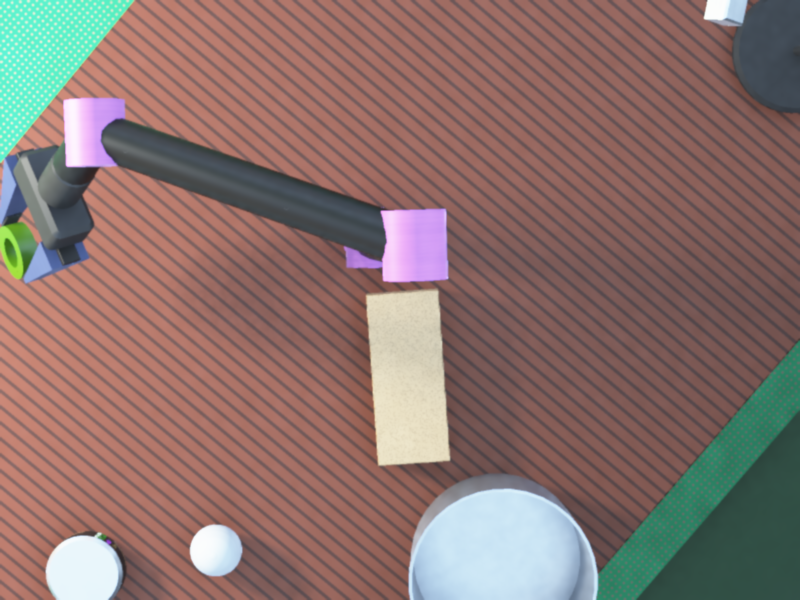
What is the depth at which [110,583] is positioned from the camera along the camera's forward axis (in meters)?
1.723

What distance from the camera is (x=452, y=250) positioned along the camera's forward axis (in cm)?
173.6

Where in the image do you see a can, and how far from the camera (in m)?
(86, 568), 1.722 m

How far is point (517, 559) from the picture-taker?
175.2cm

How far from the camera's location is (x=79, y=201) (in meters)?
1.461

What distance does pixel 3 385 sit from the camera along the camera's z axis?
68.73 inches

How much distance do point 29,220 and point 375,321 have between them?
40.5 centimetres

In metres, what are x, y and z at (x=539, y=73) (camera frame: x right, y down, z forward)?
(0.155, -0.252, 1.724)

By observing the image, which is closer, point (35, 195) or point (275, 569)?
point (35, 195)

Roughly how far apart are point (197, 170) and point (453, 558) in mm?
649

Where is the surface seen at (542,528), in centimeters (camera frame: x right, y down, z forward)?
(16.1, 25.8, 174.9)

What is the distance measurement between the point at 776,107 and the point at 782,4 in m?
0.112

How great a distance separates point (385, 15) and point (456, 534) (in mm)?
587

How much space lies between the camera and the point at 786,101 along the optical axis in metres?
1.707

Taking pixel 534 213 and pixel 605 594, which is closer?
pixel 534 213

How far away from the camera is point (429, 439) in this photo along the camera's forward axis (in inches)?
67.20

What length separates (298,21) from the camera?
1722 mm

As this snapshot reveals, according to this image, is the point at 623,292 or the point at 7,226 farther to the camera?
the point at 623,292
